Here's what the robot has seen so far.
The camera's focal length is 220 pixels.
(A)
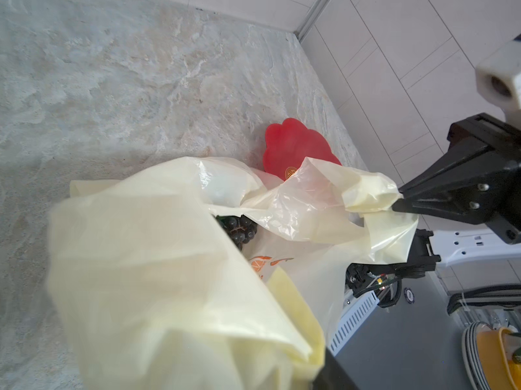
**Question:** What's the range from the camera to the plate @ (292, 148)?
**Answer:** 54.8 centimetres.

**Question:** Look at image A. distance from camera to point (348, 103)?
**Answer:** 83.4 centimetres.

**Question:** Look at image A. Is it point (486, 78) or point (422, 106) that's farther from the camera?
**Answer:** Point (422, 106).

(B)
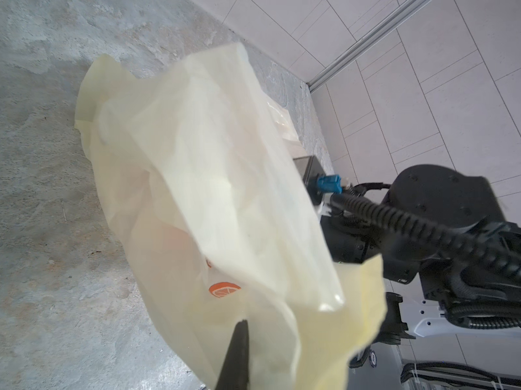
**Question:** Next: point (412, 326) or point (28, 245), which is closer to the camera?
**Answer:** Point (28, 245).

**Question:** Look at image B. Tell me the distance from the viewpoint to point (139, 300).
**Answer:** 25.4 centimetres.

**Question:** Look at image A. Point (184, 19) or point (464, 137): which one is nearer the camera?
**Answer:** Point (464, 137).

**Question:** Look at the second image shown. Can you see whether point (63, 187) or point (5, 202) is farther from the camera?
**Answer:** Point (63, 187).

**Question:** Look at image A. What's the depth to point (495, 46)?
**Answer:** 56.8 centimetres.

